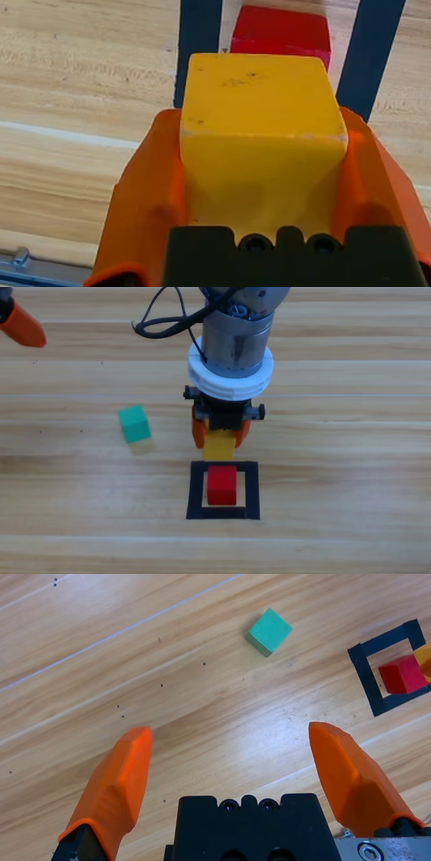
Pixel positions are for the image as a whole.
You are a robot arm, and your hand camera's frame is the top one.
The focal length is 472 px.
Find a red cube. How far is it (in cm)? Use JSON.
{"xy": [281, 30], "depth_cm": 20.0}
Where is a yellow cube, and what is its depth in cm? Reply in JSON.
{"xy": [262, 124], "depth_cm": 11.5}
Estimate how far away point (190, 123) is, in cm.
11.5
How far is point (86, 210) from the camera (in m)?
0.300
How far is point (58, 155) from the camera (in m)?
0.279
